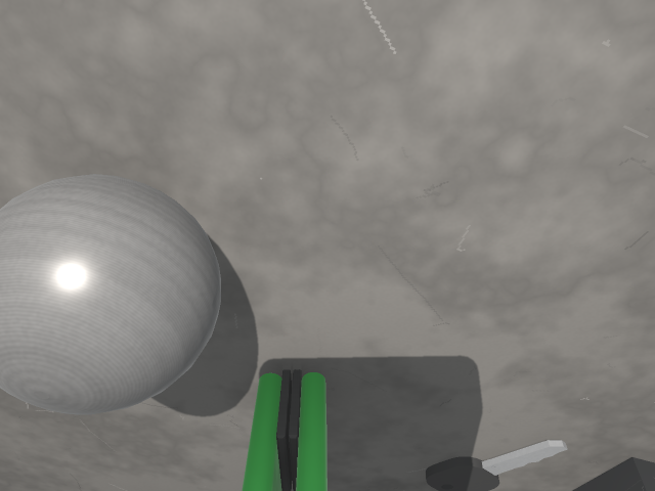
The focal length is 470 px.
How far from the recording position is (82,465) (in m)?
0.179

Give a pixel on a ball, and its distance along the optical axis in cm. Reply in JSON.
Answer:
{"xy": [101, 294], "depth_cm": 6.4}

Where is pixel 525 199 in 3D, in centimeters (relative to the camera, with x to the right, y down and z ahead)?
(3.6, -0.8, 8.7)

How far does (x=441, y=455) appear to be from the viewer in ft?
0.501

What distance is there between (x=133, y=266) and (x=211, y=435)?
0.107m

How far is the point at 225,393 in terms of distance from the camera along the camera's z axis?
138 mm

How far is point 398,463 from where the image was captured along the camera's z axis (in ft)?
0.521

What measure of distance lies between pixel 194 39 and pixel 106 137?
0.085 feet

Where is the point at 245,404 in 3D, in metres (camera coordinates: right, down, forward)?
(-0.024, 0.047, 0.141)

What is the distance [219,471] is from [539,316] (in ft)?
0.419

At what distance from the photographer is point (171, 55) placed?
74 mm

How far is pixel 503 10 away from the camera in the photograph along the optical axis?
0.067 metres

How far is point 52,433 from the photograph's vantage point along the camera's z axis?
6.40 inches

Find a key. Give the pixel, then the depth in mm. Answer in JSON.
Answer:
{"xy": [488, 470], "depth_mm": 151}

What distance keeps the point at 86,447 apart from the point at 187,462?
3.6cm

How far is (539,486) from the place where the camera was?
16.2 centimetres

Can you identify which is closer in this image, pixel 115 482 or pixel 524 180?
pixel 524 180
